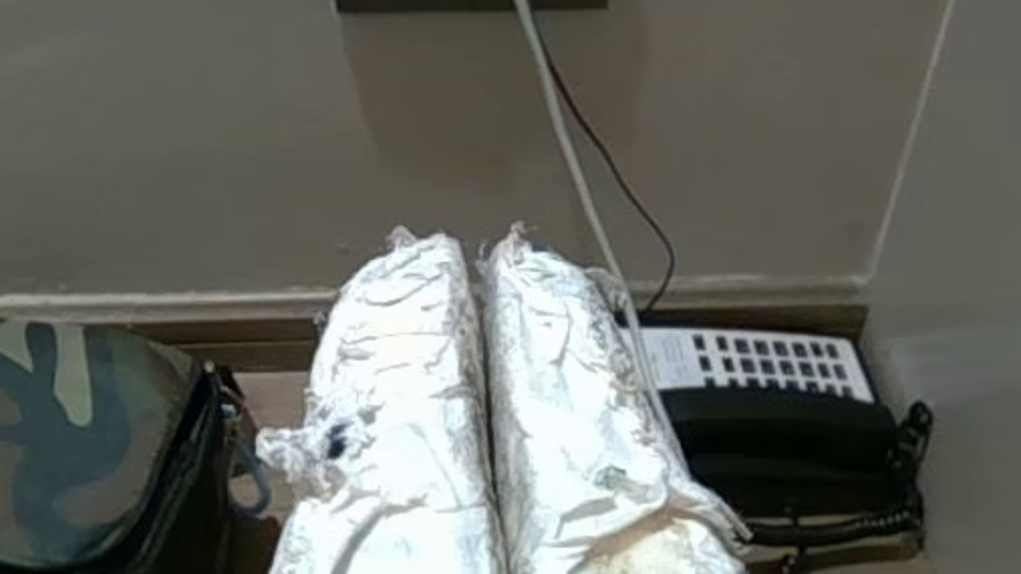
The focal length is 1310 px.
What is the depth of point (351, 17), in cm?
83.8
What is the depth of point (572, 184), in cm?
93.5
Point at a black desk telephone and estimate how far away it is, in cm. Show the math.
Pixel: (800, 450)
Edges: (754, 330), (869, 559)
Size in pixels = √((869 - 754)² + (559 - 330)²) = 256 px
True size ≈ 19.0 cm
Distance = focal length × true size / size in pixels = 1310 × 19.0 / 256 = 97.2 cm
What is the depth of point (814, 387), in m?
0.960
